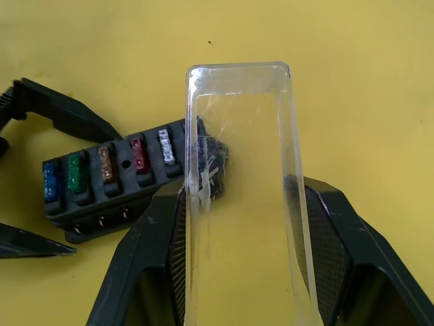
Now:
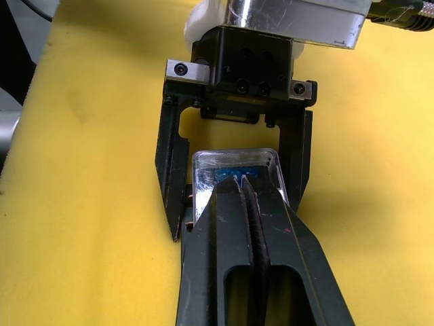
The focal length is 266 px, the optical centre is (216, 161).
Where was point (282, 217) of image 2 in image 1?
on the gripper
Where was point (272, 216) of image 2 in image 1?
on the gripper
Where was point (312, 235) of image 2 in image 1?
on the gripper
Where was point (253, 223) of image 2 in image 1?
on the gripper
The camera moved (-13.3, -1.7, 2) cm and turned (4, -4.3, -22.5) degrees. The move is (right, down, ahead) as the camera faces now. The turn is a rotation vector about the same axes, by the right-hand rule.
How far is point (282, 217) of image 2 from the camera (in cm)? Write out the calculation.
Match in image 1: it moves with the camera, so can't triangulate
Depth ~ 6.8 cm
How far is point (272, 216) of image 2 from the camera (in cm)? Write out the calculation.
Match in image 1: it moves with the camera, so can't triangulate
Depth ~ 6.8 cm
